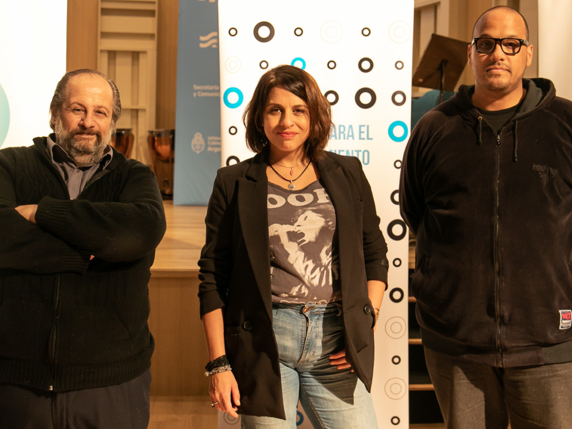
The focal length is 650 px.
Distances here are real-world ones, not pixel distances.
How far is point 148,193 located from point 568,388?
45.2 inches

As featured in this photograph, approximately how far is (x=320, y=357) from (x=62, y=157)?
80cm

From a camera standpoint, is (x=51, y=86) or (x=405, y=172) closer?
(x=405, y=172)

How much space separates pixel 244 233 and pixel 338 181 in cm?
28

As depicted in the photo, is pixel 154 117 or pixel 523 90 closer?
pixel 523 90

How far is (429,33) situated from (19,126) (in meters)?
3.53

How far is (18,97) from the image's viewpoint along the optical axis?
2.41m

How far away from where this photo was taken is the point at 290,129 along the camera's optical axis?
1.56m

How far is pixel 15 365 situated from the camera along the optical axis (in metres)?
1.52

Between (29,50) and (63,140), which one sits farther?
(29,50)

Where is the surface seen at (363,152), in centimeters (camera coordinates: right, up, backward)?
(31, 25, -260)

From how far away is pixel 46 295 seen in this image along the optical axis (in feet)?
5.01

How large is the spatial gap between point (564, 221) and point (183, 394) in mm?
2448

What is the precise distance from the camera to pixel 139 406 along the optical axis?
1.65 m

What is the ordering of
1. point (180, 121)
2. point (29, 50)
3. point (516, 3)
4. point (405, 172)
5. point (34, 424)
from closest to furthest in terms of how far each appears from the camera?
point (34, 424), point (405, 172), point (29, 50), point (516, 3), point (180, 121)

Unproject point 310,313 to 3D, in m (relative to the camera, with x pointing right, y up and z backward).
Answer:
(0.06, -0.23, -1.54)

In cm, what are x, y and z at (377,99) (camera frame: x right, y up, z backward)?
(37, 46, -259)

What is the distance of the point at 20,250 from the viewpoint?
4.81 ft

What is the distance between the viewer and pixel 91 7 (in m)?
6.46

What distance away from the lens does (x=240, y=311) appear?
1.56 meters

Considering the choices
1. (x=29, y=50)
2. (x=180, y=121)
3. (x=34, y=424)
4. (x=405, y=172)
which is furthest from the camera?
(x=180, y=121)

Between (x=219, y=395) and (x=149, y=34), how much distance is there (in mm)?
5615

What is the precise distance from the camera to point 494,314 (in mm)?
1604
